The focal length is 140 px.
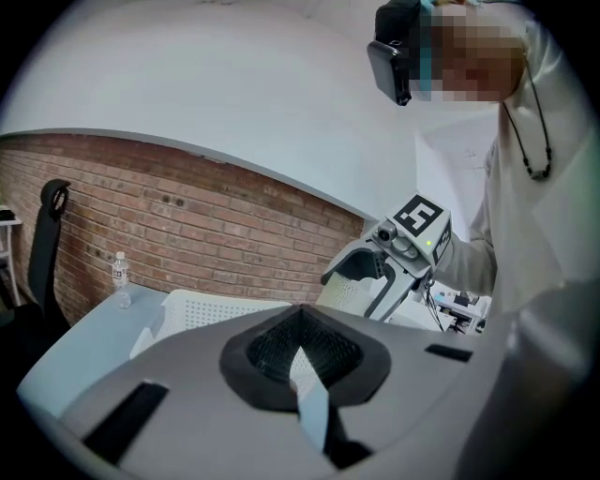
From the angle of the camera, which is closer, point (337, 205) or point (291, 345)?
point (291, 345)

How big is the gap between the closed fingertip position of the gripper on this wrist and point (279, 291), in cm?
70.8

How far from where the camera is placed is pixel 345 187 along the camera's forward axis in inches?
27.53

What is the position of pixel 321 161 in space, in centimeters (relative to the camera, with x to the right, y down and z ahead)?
(9.6, -36.1, 62.4)

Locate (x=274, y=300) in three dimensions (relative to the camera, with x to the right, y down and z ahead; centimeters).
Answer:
(-15.1, 35.9, 75.1)

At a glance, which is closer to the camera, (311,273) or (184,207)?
(184,207)

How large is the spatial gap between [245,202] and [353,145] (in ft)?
2.209

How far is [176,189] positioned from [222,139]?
312 mm

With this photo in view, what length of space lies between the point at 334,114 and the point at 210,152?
663mm

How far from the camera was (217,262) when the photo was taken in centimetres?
61.2

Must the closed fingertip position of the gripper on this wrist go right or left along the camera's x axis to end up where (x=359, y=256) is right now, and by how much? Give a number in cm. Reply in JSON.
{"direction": "right", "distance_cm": 8.9}

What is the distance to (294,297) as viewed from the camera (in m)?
0.804

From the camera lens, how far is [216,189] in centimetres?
57.4

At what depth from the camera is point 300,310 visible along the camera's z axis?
0.101 meters

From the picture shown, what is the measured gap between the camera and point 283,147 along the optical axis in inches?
21.36

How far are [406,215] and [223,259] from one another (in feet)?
2.300

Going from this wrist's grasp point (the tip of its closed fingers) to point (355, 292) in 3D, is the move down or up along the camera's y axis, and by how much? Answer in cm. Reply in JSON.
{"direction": "down", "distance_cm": 2.2}

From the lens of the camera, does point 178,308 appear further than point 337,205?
No

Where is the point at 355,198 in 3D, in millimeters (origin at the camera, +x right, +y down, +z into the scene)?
(303, -215, 736)

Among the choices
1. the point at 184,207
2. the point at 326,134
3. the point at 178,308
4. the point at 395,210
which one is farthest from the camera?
the point at 326,134

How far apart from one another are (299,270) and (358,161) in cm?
71.6

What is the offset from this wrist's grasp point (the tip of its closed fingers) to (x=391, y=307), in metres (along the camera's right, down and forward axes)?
(0.102, 0.033, 0.034)

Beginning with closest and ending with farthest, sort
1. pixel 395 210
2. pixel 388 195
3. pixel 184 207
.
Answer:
pixel 395 210, pixel 184 207, pixel 388 195

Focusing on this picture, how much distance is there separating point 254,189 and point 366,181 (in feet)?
2.062

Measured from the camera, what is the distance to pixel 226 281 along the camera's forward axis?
2.085ft

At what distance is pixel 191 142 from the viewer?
392 mm

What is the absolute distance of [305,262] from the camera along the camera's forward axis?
80.8 centimetres
